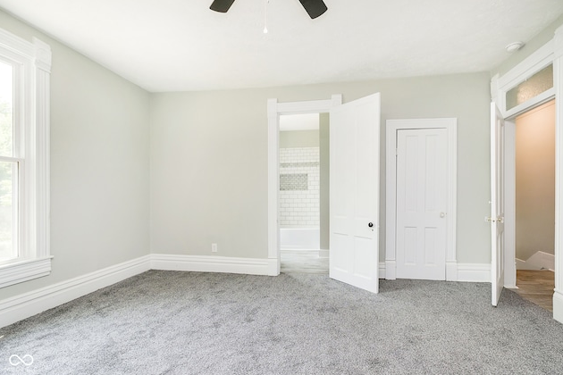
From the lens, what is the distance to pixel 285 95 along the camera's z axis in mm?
3866

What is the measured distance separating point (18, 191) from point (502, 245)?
16.9 ft

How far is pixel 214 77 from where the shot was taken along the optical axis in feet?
11.8

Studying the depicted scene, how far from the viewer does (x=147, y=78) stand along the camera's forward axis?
364 centimetres

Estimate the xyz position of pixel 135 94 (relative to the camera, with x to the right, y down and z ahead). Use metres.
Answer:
(-2.09, -1.34, 3.86)

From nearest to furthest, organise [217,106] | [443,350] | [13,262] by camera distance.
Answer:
1. [443,350]
2. [13,262]
3. [217,106]

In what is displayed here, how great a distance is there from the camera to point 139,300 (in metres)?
2.90

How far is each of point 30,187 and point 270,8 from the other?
8.90ft

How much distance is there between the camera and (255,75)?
3.54m

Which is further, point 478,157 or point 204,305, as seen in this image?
point 478,157

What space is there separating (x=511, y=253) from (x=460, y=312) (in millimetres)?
1300

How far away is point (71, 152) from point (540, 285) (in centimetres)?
574

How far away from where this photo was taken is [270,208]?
3.87 m

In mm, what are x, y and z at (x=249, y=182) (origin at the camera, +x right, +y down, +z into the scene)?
(-466, -71, 3945)

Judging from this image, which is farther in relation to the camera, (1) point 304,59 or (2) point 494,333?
(1) point 304,59

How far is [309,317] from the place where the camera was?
249 centimetres

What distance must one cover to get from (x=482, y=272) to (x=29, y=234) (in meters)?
5.08

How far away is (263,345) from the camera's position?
2.02 m

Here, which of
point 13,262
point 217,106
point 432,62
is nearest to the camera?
point 13,262

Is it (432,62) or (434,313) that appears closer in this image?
(434,313)

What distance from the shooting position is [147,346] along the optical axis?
2.01m

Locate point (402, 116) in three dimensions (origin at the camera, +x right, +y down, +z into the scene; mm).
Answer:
(1626, -953, 3611)

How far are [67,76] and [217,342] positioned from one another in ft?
10.1
